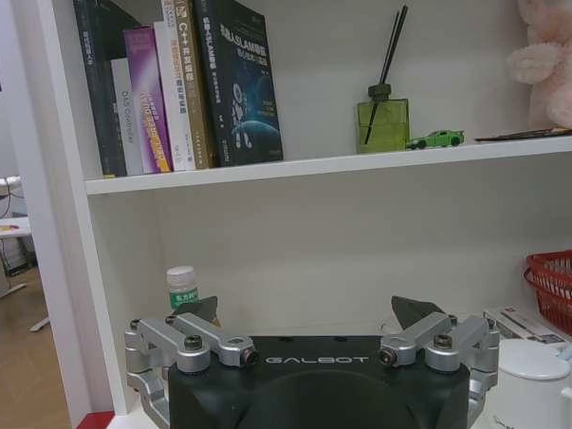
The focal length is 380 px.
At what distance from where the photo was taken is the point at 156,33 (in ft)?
1.690

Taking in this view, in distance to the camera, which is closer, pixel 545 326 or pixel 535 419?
pixel 535 419

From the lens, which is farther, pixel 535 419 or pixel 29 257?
pixel 29 257

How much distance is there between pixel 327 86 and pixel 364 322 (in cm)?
46.5

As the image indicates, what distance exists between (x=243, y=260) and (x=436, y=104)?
1.548 ft

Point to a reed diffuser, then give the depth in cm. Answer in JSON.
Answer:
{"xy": [381, 122], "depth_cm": 66.5}

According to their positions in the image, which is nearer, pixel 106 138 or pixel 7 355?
pixel 106 138

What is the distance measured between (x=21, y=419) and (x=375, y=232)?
197.4 cm

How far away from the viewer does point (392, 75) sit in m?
0.688

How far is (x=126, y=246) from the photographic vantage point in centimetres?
58.7

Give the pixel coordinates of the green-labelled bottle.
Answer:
[181, 287]

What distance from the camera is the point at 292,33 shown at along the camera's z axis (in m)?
0.673

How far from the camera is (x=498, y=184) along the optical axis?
2.343 feet

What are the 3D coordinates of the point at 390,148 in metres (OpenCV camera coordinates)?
(0.185, -0.116, 0.664)

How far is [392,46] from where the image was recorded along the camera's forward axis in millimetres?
660

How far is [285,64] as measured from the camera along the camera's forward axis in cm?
68.2

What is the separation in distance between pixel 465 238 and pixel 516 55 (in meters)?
0.332

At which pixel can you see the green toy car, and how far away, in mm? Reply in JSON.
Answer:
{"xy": [436, 138], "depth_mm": 496}

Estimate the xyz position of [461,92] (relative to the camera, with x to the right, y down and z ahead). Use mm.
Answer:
(324, -225, 690)

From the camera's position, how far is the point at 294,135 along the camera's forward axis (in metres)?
0.701
